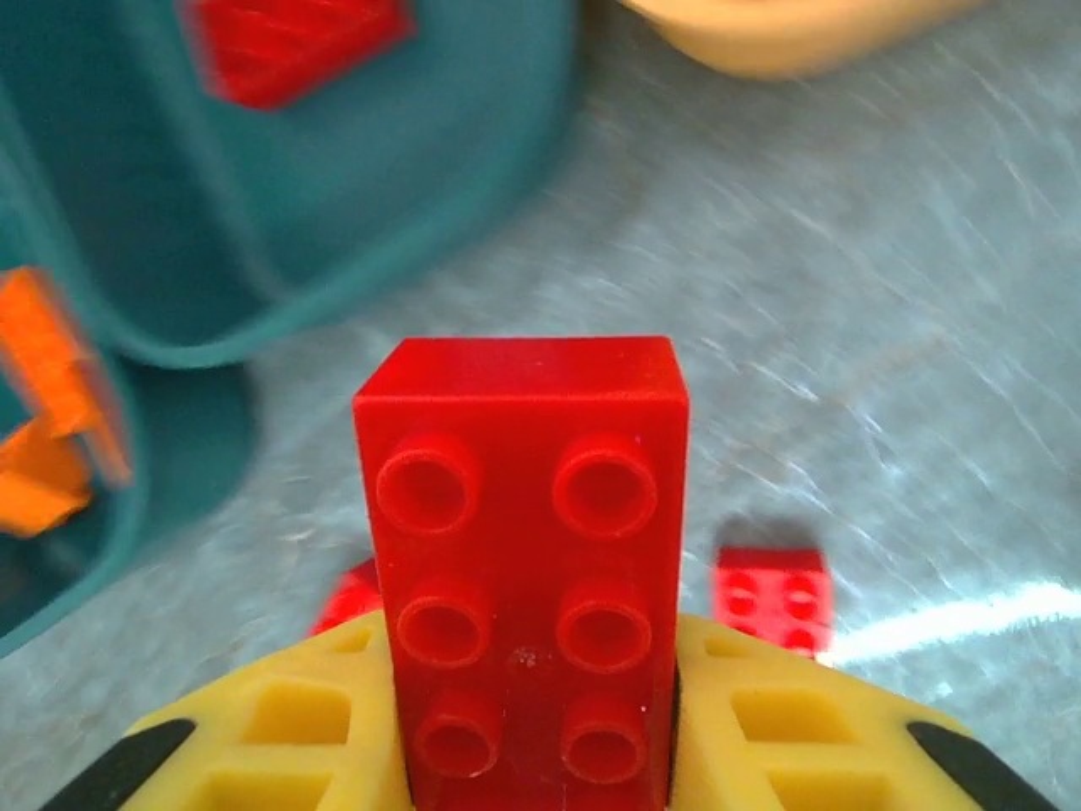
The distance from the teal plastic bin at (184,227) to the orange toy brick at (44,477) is 13.0 centimetres.
